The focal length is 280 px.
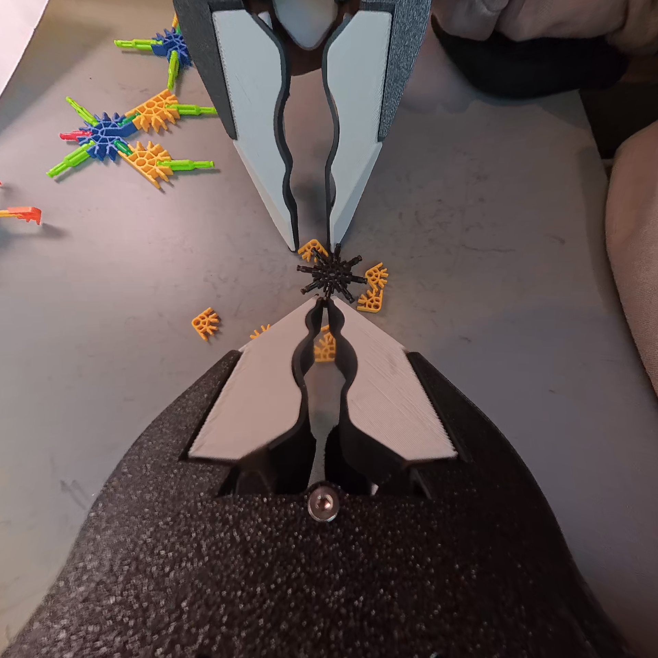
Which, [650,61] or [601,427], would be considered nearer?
[601,427]

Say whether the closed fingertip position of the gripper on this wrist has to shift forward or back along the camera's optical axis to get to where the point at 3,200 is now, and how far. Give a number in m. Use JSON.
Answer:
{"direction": "forward", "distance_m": 0.029}

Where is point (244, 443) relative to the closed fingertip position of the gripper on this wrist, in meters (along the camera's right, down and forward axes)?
(-0.021, 0.042, -0.086)

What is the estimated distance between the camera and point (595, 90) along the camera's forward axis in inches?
9.35

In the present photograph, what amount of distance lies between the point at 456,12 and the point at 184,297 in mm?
277

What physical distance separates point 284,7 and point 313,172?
3.41 inches

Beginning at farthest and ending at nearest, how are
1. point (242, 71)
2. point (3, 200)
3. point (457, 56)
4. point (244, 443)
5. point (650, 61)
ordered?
point (650, 61)
point (457, 56)
point (3, 200)
point (242, 71)
point (244, 443)

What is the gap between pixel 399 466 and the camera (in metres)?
0.06

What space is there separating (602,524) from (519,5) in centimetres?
32.2

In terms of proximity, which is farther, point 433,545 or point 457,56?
point 457,56

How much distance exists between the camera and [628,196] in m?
0.19

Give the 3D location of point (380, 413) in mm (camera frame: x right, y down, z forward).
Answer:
(14, 23, 75)

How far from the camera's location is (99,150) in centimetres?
19.1

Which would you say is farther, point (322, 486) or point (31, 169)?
point (31, 169)

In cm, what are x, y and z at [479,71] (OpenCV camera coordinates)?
(11.8, -20.2, 21.7)

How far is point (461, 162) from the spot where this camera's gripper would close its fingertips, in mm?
158

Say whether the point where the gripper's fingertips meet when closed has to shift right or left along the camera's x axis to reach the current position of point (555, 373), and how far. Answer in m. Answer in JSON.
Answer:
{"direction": "right", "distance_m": 0.136}

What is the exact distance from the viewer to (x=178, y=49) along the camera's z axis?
0.711ft

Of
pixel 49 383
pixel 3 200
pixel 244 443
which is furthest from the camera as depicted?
pixel 3 200

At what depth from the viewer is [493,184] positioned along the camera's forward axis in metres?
0.20

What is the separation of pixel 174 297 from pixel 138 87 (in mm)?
181

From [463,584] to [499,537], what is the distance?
0.01 m

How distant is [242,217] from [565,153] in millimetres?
250

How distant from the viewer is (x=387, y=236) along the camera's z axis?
187 mm

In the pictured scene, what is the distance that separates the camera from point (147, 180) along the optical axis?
7.52 inches

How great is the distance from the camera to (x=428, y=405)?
77mm

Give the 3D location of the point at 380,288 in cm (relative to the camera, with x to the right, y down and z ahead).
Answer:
(3.3, -2.6, 17.6)
